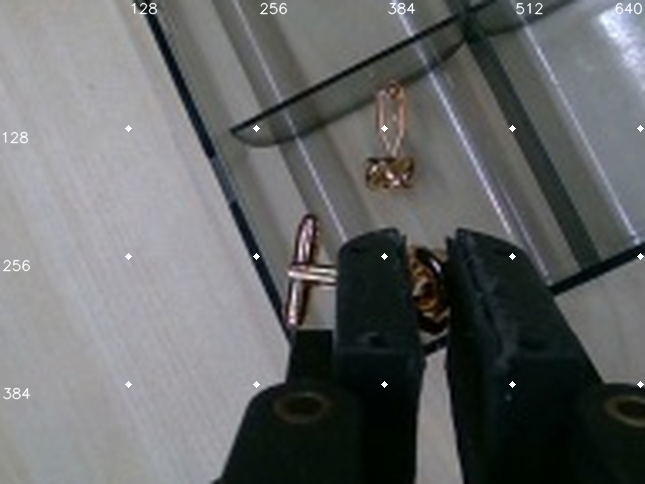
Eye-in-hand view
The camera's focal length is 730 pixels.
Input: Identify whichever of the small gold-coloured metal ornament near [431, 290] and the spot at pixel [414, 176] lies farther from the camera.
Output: The spot at pixel [414, 176].
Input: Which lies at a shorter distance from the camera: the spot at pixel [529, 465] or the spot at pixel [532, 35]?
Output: The spot at pixel [529, 465].
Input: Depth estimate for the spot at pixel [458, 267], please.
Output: 3.7 inches.
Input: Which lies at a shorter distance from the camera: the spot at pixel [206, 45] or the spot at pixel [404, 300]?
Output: The spot at pixel [404, 300].
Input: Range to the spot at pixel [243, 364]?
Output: 7.4 inches.
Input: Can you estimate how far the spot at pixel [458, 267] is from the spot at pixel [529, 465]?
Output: 1.1 inches.
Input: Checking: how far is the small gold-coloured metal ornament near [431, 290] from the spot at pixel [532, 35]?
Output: 4.1 inches.
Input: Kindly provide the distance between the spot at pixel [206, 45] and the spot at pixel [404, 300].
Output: 5.1 inches.
